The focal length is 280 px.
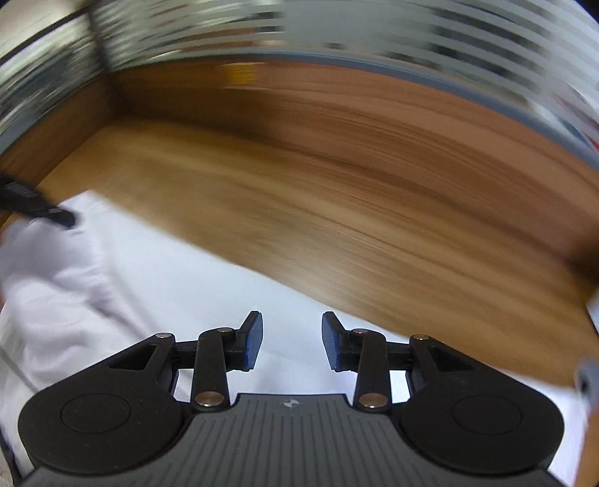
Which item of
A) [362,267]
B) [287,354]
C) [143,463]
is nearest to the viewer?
[143,463]

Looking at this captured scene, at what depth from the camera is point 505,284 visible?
0.214 meters

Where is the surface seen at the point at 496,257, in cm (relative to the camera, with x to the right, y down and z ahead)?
(21.5, 0.1, 23.3)

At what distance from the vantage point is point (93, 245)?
29.2cm

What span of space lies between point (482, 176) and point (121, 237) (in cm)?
41.7

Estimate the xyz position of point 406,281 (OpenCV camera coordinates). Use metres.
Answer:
(0.105, 0.022, 0.235)

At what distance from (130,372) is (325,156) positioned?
0.357 meters

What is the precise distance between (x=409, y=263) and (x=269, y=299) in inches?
5.22

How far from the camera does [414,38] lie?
193mm

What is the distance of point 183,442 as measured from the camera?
0.042m

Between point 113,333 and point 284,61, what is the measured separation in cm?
36.5

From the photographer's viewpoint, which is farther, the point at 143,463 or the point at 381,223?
the point at 381,223

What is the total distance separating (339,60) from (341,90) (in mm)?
37

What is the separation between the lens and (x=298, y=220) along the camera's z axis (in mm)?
301

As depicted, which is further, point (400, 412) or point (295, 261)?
point (295, 261)

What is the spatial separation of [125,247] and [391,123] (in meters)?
0.331

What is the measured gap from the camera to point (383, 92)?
0.823 feet

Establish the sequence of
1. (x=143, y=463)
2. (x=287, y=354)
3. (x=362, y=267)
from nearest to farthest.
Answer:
(x=143, y=463) < (x=287, y=354) < (x=362, y=267)

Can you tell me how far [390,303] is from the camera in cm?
22.5

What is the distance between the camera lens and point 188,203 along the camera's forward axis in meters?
0.340

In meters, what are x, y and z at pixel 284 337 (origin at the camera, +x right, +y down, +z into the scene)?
(-0.003, 0.062, 0.208)

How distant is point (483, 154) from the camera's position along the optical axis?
0.225 metres
